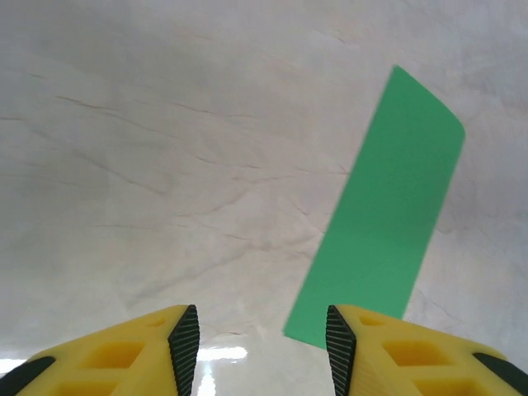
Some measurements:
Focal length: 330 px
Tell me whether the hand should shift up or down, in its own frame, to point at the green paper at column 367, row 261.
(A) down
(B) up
A
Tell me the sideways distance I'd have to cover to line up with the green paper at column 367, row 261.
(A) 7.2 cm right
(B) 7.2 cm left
A
